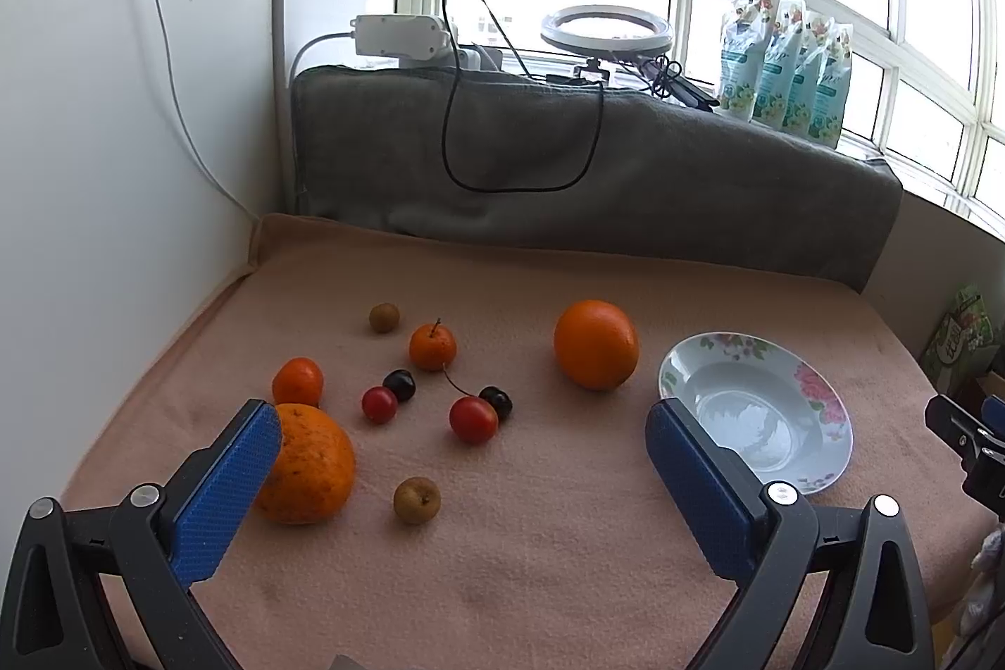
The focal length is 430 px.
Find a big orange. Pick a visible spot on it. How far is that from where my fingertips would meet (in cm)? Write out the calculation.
Where the fingertips would meet: at (464, 388), depth ≈ 13.1 cm
Big orange: at (596, 337), depth ≈ 30.6 cm
Forward = object depth − fingertip depth = 30.6 − 13.1 = 17.5 cm
Right of the fingertips ≈ 9.6 cm
Down from the fingertips ≈ 1.1 cm
Total distance = √(forward² + right² + down²) = √(17.5² + 9.6² + 1.1²) = 20.0 cm
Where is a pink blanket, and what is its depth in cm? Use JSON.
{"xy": [560, 585], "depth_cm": 18.6}
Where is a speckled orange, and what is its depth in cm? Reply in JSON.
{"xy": [310, 480], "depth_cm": 19.9}
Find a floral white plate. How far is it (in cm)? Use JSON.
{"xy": [756, 398], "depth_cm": 29.9}
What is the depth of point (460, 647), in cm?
15.6
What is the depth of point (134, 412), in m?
0.255
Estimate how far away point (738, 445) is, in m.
0.261
